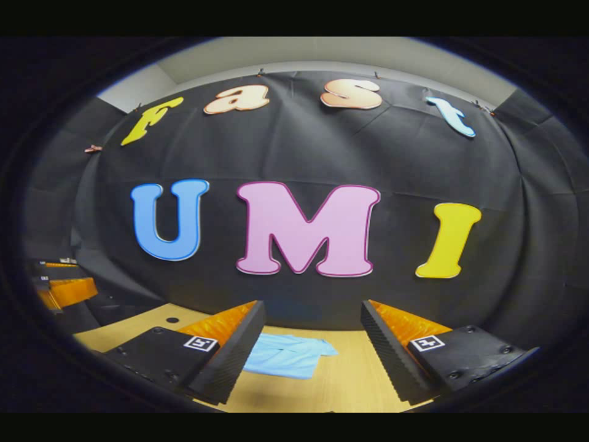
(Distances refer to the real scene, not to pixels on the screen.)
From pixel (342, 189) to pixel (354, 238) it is 11.5 centimeters.
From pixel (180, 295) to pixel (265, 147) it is 54.3 centimeters.
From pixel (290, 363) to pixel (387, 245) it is 38.2 centimeters.
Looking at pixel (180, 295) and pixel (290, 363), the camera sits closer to pixel (290, 363).
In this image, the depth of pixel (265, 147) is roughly 37.9 centimeters.
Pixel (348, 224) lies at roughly 36.3 centimeters from the camera.
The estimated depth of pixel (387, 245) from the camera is 35.3 centimeters.
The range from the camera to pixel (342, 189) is 35.9 centimeters.
